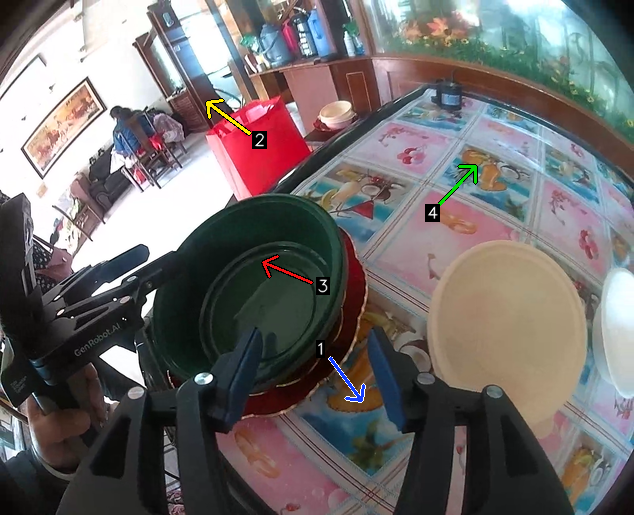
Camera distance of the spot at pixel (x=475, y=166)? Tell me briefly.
The spot at pixel (x=475, y=166) sits 10.5 inches from the camera.

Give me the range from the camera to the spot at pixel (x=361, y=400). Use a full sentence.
The camera is separated from the spot at pixel (x=361, y=400) by 6.6 inches.

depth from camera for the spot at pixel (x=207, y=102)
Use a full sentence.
From the lens, the spot at pixel (x=207, y=102) is about 104.4 inches away.

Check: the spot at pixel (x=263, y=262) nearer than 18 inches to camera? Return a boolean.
true

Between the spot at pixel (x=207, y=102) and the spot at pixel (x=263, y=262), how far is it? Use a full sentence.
As the crow flies, the spot at pixel (x=263, y=262) to the spot at pixel (x=207, y=102) is 145.4 inches.

